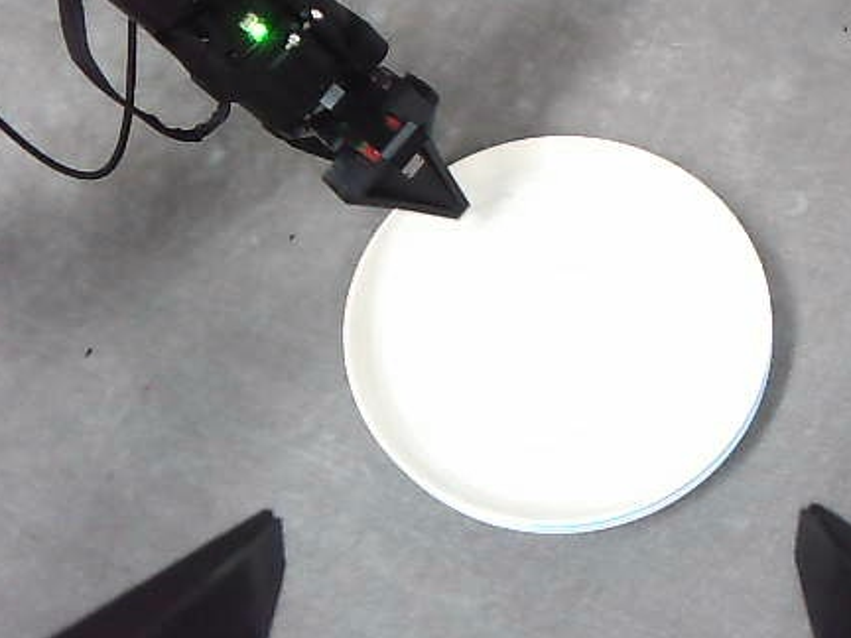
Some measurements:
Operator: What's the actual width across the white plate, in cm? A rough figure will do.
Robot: 20 cm
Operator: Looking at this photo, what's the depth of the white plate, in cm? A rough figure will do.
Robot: 44 cm
